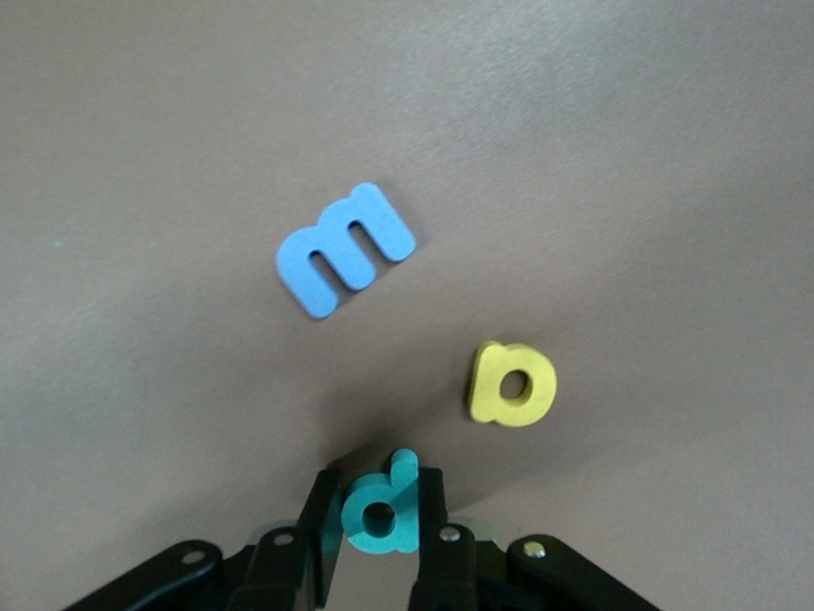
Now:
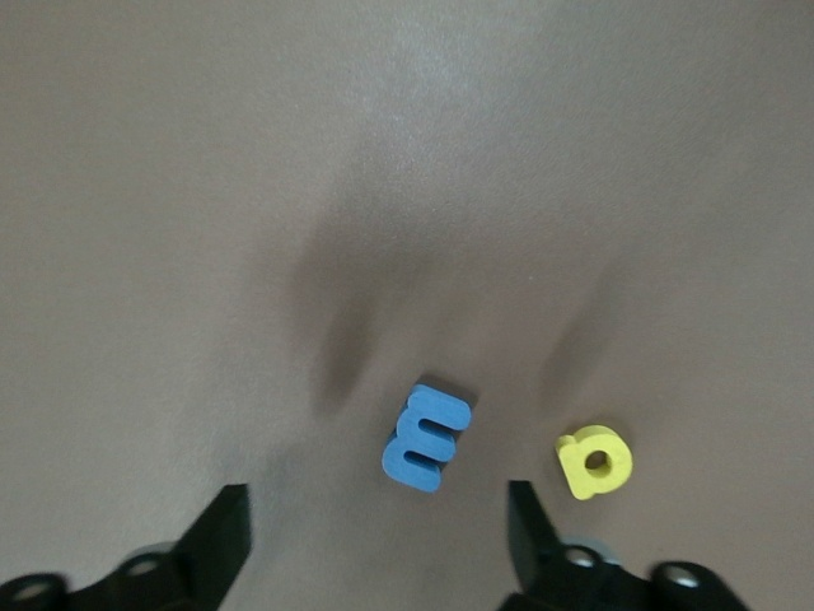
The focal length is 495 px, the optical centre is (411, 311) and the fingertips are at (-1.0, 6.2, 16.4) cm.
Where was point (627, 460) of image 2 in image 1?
[548, 398]
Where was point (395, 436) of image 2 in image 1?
[312, 224]
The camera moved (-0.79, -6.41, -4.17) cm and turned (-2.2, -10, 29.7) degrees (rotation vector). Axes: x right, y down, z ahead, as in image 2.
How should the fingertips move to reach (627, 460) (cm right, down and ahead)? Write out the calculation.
In image 1: (548, 398)
Lens distortion: small
With the camera's turn undone = (548, 398) rotated by (2.2, 10, -29.7) degrees = (665, 277)
Disparity in y = 277 - 460 = -183 px
Pixels from centre = 277 - 311 = -34 px
Depth = (focal length · move down - pixels from centre · move ahead) / disparity = (495 · (-6.41) - (-34) · (-4.17)) / (-183) = (-3172.95 - 141.78) / (-183) = -3314.73 / (-183) = 18.1 cm
Right of the camera = (x - centre x) · depth / focal length = (627 - 411) · 18.1 / 495 = 7.9 cm
Down from the camera = (y - centre y) · depth / focal length = (460 - 311) · 18.1 / 495 = 5.4 cm
Offset = (right, down, depth) - fingertips = (7.9, 5.4, 18.1) - (-1.0, 6.2, 16.4) = (8.9, -0.8, 1.7) cm
If I closed now, would that point be between the fingertips? no
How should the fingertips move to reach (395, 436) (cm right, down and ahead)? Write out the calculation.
In image 1: (312, 224)
Lens distortion: small
With the camera's turn undone = (312, 224) rotated by (2.2, 10, -29.7) degrees = (362, 245)
Disparity in y = 245 - 436 = -191 px
Pixels from centre = 245 - 311 = -66 px
Depth = (focal length · move down - pixels from centre · move ahead) / disparity = (495 · (-6.41) - (-66) · (-4.17)) / (-191) = (-3172.95 - 275.22) / (-191) = -3448.17 / (-191) = 18.1 cm
Right of the camera = (x - centre x) · depth / focal length = (395 - 411) · 18.1 / 495 = -0.6 cm
Down from the camera = (y - centre y) · depth / focal length = (436 - 311) · 18.1 / 495 = 4.6 cm
Offset = (right, down, depth) - fingertips = (-0.6, 4.6, 18.1) - (-1.0, 6.2, 16.4) = (0.4, -1.6, 1.7) cm
If I closed now, would that point be between the fingertips? no
